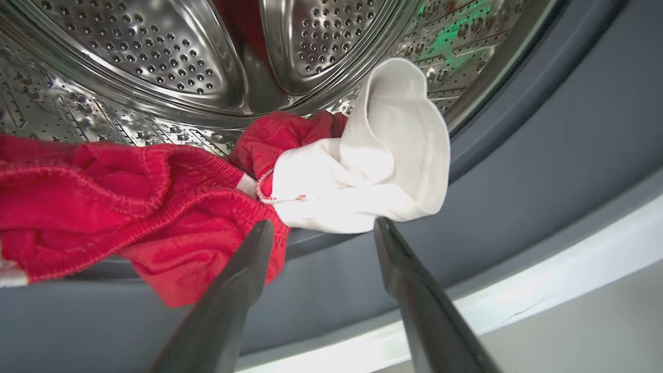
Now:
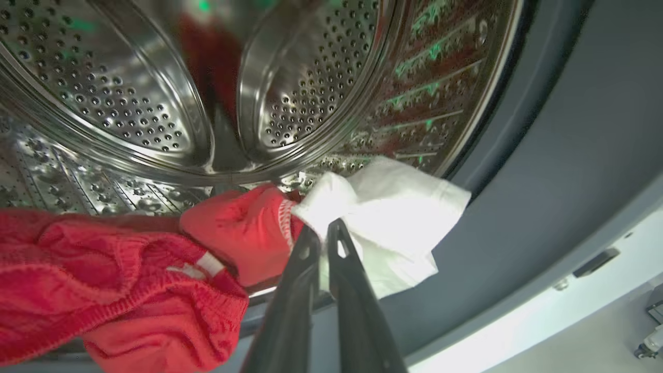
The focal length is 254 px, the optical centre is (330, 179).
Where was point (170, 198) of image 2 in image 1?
[213, 141]
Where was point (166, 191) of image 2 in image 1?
[208, 135]
